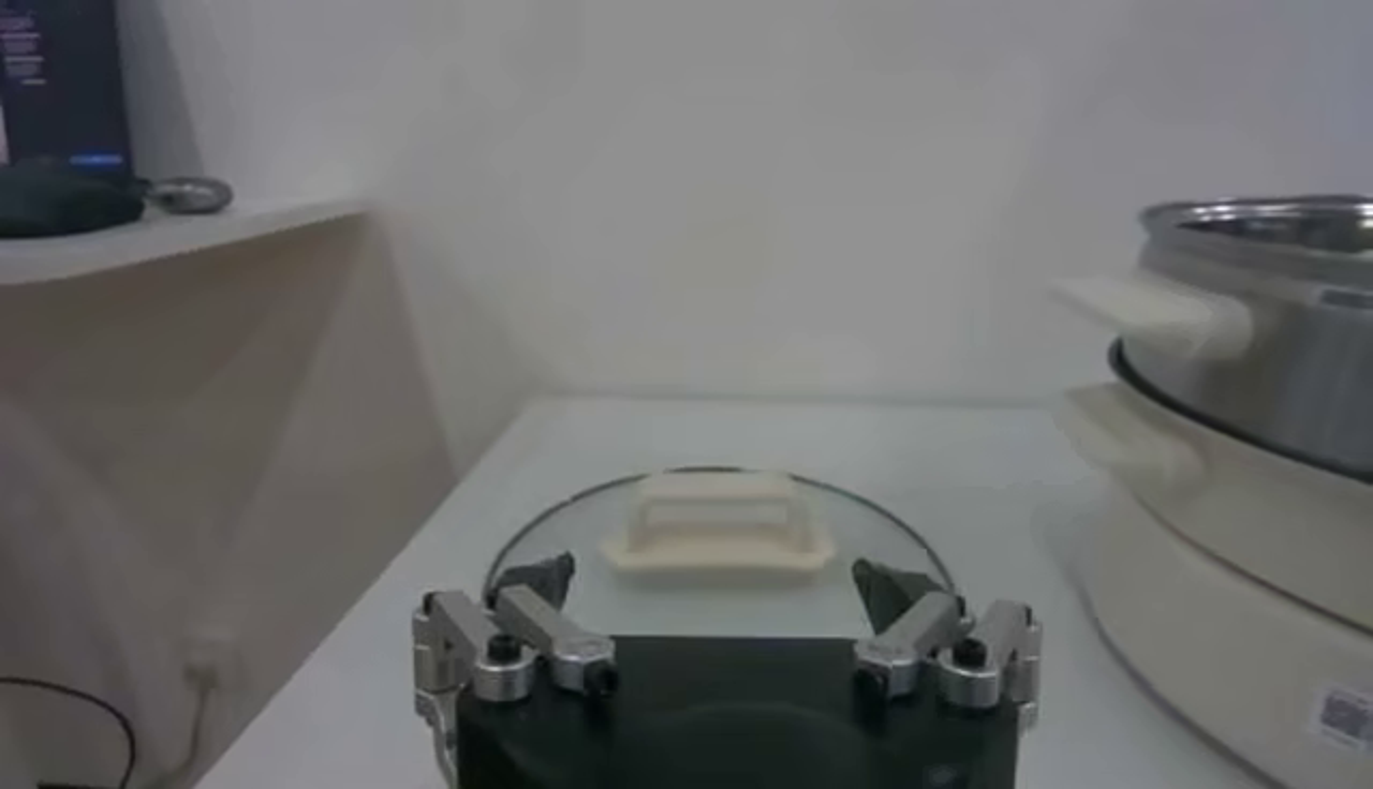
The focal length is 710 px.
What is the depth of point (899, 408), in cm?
67.3
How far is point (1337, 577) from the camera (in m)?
0.25
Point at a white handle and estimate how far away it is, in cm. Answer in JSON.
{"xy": [1180, 318], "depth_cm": 26.9}
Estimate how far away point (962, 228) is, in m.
0.64
